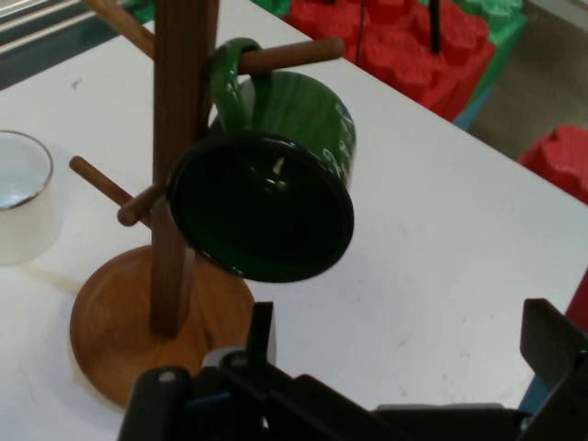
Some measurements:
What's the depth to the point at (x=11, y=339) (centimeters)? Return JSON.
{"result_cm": 43.5}
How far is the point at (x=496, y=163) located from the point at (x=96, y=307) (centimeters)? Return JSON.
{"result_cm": 48.3}
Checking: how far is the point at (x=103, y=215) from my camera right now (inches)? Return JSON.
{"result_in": 20.7}
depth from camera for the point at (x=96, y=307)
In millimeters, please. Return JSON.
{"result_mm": 449}
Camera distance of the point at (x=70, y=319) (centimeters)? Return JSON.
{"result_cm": 45.4}
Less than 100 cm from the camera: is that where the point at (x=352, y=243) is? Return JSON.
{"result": true}
